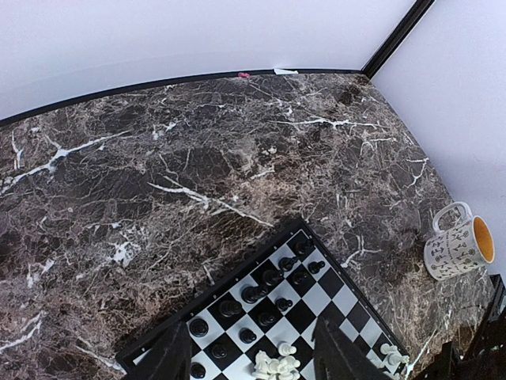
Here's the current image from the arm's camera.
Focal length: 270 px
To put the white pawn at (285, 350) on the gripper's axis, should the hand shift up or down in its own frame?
Go down.
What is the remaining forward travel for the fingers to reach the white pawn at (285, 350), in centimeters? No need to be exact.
Close to 10 centimeters.
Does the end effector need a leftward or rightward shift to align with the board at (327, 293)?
Hmm, right.
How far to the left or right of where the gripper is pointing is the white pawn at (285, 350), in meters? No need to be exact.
Should be 0.04 meters right.
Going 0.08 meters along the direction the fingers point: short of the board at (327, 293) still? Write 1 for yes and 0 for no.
1
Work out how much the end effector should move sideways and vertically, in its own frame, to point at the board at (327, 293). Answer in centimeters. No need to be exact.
You'd move 10 centimeters right and 16 centimeters down.
